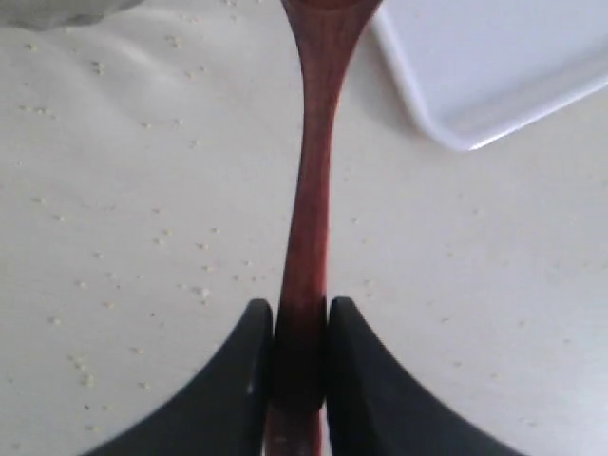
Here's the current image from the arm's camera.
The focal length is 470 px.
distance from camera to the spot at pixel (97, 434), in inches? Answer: 6.9 inches
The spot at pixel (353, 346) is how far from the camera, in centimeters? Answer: 9.1 centimeters
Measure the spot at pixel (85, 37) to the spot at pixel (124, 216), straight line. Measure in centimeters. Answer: 7.4 centimeters
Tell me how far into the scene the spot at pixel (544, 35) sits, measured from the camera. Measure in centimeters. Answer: 28.5 centimeters
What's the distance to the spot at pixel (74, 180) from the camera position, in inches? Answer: 7.2 inches
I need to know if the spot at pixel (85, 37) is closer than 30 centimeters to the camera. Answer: yes
